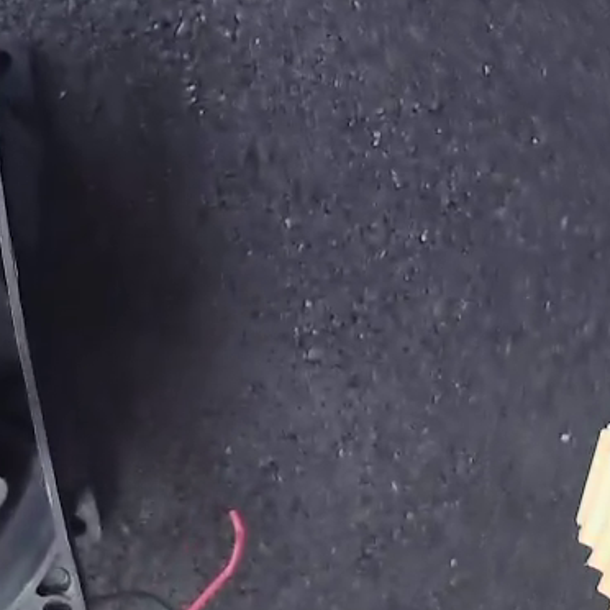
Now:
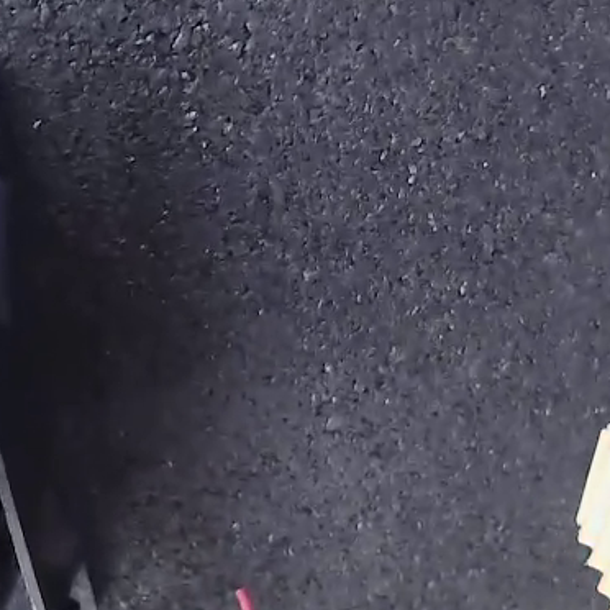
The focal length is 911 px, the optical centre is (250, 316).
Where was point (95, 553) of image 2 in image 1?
[102, 477]
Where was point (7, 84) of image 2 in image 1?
[40, 62]
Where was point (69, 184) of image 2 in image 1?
[90, 145]
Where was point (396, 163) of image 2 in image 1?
[362, 128]
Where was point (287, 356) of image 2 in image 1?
[273, 293]
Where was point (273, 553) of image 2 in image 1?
[262, 478]
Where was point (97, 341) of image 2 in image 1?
[111, 280]
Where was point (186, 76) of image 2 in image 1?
[186, 57]
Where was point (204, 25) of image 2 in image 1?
[201, 16]
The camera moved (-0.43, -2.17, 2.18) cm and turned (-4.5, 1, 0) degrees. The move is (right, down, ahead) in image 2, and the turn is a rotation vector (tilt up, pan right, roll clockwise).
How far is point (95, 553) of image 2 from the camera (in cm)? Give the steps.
In image 1: (102, 477)
Lens distortion: too large to triangulate
Depth by eye: about 14.1 cm
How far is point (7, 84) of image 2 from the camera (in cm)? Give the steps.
In image 1: (40, 62)
Lens distortion: too large to triangulate
Depth by eye: about 11.7 cm
